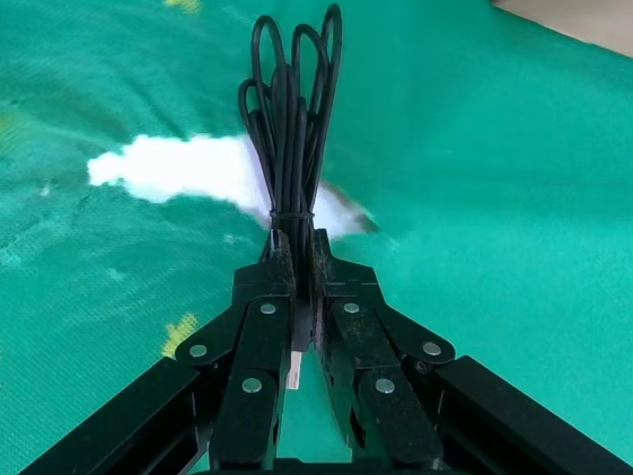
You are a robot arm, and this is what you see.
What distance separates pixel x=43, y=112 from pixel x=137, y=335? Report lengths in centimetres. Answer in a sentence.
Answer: Measured point to point, pixel x=43, y=112 and pixel x=137, y=335 are 8.7 cm apart.
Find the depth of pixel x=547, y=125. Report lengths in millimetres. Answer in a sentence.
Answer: In this image, the depth of pixel x=547, y=125 is roughly 259 mm.
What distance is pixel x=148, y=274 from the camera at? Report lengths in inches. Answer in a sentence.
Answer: The estimated depth of pixel x=148, y=274 from the camera is 7.0 in.
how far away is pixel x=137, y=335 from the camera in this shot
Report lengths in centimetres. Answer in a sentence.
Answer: Measured from the camera, pixel x=137, y=335 is 17.5 cm away.
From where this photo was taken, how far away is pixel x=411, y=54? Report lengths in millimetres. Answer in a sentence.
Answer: The z-distance from the camera to pixel x=411, y=54 is 227 mm.
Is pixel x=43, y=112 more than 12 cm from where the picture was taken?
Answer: Yes.
